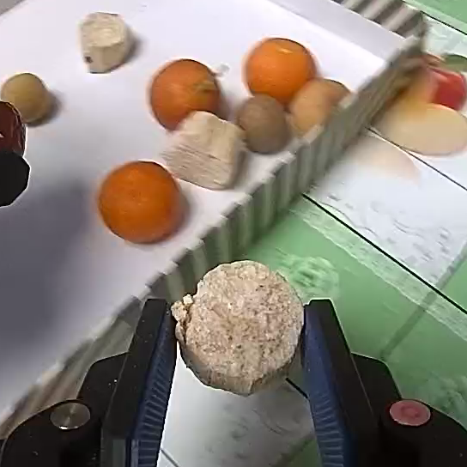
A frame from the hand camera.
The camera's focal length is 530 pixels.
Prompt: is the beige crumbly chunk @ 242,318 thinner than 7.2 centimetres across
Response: Yes.

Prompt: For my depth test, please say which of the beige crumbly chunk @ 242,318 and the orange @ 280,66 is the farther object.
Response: The orange.

